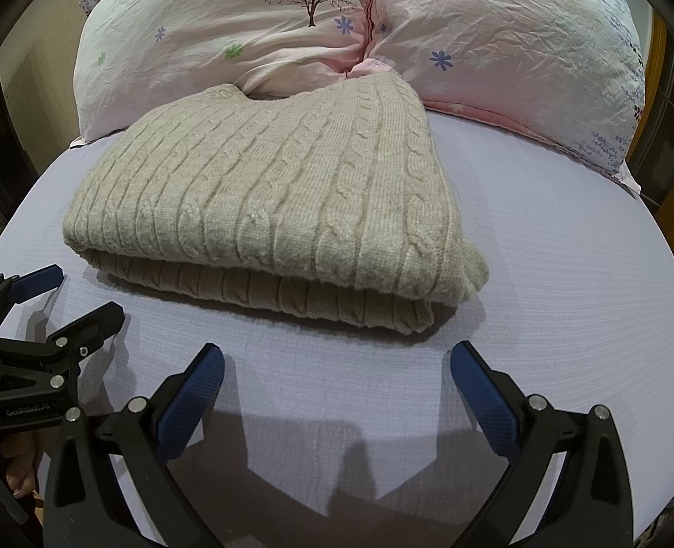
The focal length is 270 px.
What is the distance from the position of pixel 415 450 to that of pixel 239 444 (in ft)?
0.23

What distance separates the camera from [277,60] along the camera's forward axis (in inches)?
8.78

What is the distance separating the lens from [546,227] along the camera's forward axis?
168 millimetres

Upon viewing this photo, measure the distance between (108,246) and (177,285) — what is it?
0.161ft

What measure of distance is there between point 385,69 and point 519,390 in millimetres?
304

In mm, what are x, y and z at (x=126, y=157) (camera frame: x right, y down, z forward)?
(-131, -73, 120)

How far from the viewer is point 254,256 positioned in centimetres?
9.7

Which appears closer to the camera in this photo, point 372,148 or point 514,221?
point 372,148

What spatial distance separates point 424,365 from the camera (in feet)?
0.37

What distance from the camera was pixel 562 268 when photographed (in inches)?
5.70

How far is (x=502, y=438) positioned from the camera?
2.38 inches

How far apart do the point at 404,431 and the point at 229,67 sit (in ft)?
1.17

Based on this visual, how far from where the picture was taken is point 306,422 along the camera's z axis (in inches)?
3.83

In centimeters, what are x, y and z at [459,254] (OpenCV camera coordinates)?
(4.4, -0.7, 9.1)

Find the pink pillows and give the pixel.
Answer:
[260, 40]

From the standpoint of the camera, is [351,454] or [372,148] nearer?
[351,454]

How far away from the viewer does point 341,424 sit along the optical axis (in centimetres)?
9.7
